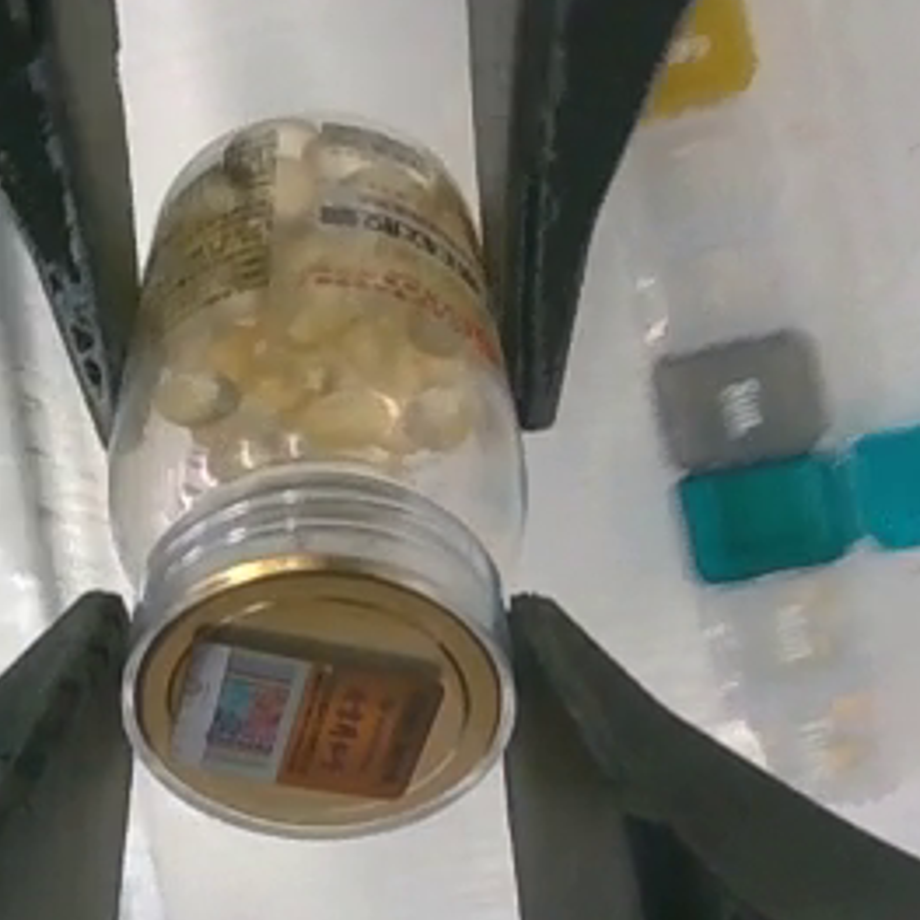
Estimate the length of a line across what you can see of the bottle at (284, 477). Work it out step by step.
Physical size ≈ 4.8 cm
Edge pixels: (110, 477), (522, 477)
Size in pixels = 522 − 110 = 412 px
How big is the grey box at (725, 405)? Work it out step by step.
Physical size ≈ 3.9 cm
Edge pixels: (658, 419), (819, 387)
Size in pixels = √((819 − 658)² + (419 − 387)²) = 164 px
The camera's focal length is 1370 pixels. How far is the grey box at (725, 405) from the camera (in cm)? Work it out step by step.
Depth = focal length × physical size / size in pixels = 1370 × 3.9 / 164 = 32.6 cm
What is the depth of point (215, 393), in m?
0.149
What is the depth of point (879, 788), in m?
0.326
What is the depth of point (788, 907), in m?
0.067
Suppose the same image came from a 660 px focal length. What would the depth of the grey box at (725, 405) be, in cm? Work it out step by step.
Depth = focal length × physical size / size in pixels = 660 × 3.9 / 164 = 15.7 cm
